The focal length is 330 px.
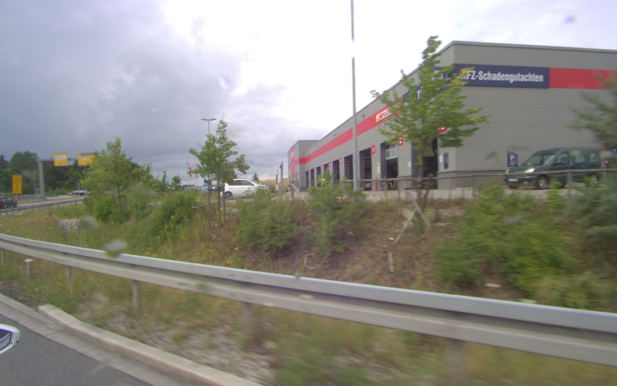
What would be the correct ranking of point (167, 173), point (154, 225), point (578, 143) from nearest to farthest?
point (154, 225)
point (578, 143)
point (167, 173)

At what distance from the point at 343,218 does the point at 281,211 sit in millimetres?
3624

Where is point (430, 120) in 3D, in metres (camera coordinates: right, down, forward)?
(3.18, -1.79, 8.58)

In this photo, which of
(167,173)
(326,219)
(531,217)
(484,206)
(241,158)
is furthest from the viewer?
(167,173)

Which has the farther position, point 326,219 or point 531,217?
point 326,219

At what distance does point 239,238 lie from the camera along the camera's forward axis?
12.3 metres

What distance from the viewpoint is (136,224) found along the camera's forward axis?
60.3ft

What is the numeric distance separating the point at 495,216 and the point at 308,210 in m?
6.72

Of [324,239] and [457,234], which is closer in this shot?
[457,234]

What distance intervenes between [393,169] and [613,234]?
67.7 ft

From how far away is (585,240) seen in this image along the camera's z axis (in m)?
6.89

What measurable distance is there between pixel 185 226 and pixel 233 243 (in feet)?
8.94

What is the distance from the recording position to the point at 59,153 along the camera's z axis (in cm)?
5584

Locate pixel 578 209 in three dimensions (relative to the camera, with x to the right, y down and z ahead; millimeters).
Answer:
(6173, 354, 7489)

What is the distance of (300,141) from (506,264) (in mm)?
54465

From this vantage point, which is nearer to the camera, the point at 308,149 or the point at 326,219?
the point at 326,219

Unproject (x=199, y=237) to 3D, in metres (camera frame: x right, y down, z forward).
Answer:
(-4.60, 1.83, 14.05)

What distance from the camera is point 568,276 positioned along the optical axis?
650 cm

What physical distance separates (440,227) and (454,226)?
0.45 meters

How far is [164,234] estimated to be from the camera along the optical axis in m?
15.6

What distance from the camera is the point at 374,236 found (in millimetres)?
10262

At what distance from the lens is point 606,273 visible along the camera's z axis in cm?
650

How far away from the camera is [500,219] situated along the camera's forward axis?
8.23 meters
